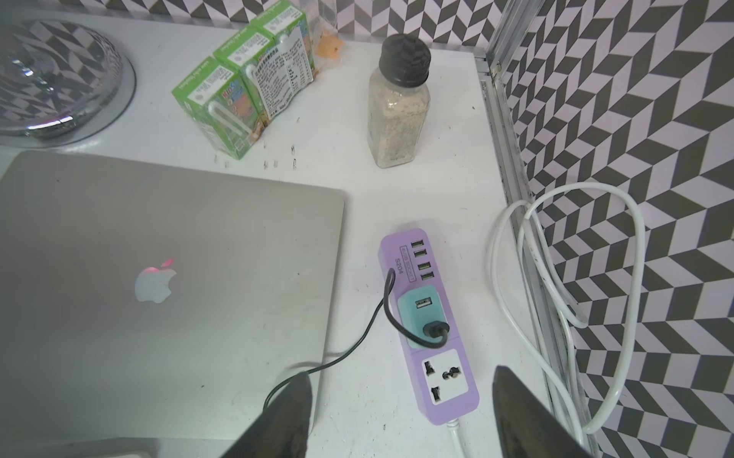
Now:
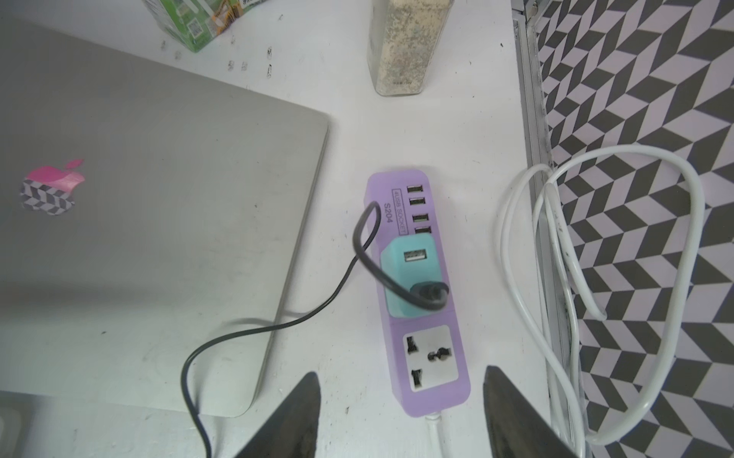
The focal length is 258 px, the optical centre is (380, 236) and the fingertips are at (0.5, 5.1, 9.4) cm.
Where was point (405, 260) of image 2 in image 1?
[416, 307]
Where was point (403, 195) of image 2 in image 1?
[408, 250]
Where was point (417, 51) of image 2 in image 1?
[406, 138]
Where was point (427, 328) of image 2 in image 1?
[440, 353]
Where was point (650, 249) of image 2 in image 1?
[614, 264]
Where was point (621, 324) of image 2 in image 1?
[603, 328]
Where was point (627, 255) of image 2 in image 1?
[599, 269]
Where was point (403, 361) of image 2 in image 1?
[424, 381]
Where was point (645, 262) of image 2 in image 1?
[612, 274]
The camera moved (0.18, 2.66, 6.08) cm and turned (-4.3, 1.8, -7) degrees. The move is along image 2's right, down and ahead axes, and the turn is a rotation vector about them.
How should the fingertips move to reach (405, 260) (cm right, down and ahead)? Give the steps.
Match in image 1: (416, 307)
Lens distortion: small, but non-square pixels can throw off triangulation
Depth: about 14.0 cm
Right of the camera = (x - centre x) * depth / focal length = (405 - 380) * 14.0 / 258 = 1.4 cm
Down from the camera = (y - centre y) * depth / focal length = (260 - 236) * 14.0 / 258 = 1.3 cm
From the fingertips = (right, down, depth) - fingertips = (1.4, 1.3, 14.0) - (0.5, 5.1, 9.4) = (0.9, -3.8, 4.6) cm
Between the fingers? no
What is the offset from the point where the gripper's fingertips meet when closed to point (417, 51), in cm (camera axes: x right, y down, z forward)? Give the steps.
Match in image 1: (406, 138)
Lens distortion: small
With the camera's turn undone = (406, 138) rotated by (4.3, -1.8, 7) degrees = (412, 119)
Disparity in y = 119 - 51 = 68 px
Pixels from centre = 119 - 236 = -117 px
Depth = (focal length * move down - pixels from centre * move ahead) / disparity = (258 * 2.66 - (-117) * 6.08) / 68 = (686.28 - (-711.36)) / 68 = 1397.64 / 68 = 20.6 cm
Right of the camera: about 2.9 cm
Down from the camera: about -13.9 cm
From the fingertips = (right, down, depth) - fingertips = (2.9, -13.9, 20.6) - (0.5, 5.1, 9.4) = (2.4, -19.0, 11.2) cm
Between the fingers? no
